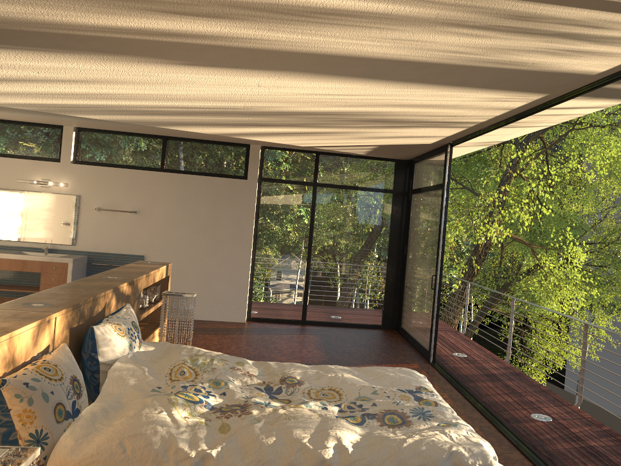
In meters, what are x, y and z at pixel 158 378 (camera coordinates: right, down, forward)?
(-0.77, 0.74, 2.98)

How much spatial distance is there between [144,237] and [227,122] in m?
4.31

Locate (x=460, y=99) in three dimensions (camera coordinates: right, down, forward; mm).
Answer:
(986, -875, 3652)

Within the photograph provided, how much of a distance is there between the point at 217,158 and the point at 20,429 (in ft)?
20.1

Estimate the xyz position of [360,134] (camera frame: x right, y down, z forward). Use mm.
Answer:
(457, -889, 5094)

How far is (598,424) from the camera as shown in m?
4.58

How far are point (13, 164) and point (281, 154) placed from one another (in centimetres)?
349

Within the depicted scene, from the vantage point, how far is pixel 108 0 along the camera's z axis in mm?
1726

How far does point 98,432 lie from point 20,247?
247 inches

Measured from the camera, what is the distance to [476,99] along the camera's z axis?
3.68m

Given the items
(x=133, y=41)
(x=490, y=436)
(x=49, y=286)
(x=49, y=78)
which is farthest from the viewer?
(x=49, y=286)

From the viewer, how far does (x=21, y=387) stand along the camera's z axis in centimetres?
220

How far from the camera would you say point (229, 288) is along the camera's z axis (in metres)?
8.00

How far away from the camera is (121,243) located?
790 cm

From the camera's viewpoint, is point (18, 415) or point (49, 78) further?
point (49, 78)

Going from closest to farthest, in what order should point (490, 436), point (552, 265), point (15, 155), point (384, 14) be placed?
point (384, 14) → point (490, 436) → point (15, 155) → point (552, 265)

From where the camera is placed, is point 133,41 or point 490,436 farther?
point 490,436

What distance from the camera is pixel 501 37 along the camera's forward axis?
229 cm

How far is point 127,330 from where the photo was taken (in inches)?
128

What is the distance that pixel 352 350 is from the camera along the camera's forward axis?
22.1 feet

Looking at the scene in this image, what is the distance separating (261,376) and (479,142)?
434 centimetres

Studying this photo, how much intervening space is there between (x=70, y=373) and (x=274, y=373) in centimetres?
116

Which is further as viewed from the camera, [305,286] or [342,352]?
[305,286]
